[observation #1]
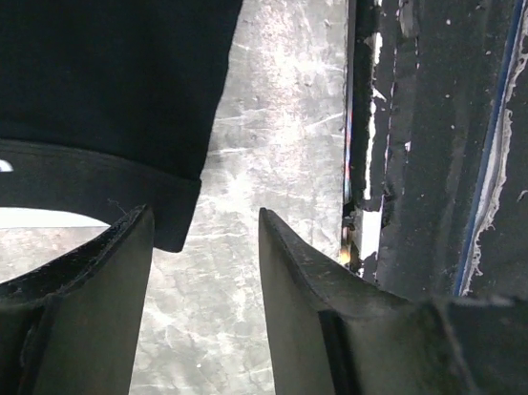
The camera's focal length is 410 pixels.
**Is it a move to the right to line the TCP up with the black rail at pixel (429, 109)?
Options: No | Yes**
Yes

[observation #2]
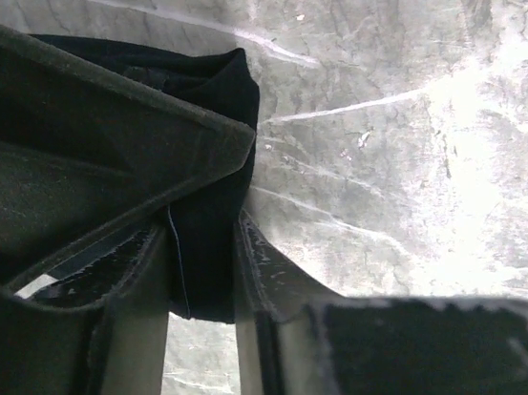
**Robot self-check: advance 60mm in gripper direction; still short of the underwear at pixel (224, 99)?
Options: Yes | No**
No

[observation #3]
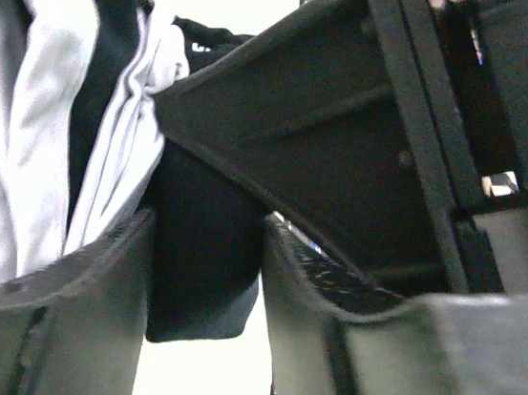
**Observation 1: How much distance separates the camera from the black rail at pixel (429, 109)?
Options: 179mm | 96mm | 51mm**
179mm

